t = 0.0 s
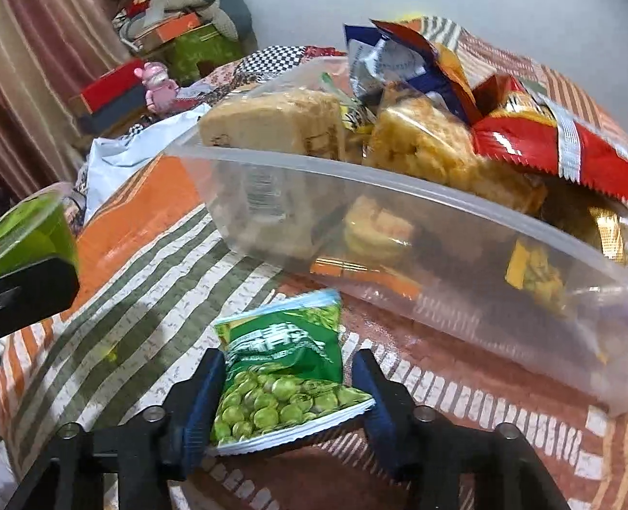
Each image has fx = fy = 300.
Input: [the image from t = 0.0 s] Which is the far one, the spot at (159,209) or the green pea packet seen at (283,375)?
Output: the spot at (159,209)
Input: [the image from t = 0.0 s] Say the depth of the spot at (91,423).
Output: 96 millimetres
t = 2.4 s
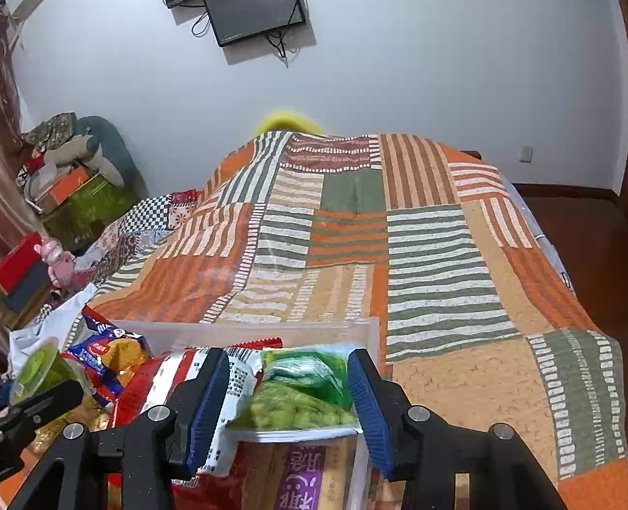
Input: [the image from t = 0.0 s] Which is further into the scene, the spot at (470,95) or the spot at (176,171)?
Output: the spot at (176,171)
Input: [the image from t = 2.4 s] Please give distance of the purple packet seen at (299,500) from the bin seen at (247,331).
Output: 106 millimetres
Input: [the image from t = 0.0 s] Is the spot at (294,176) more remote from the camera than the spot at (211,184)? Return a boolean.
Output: false
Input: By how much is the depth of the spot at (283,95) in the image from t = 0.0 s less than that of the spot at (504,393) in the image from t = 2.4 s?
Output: 48 millimetres
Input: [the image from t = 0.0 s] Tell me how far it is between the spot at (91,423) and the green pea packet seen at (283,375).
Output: 103 millimetres
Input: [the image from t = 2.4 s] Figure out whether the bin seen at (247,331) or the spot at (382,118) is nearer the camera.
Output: the bin seen at (247,331)
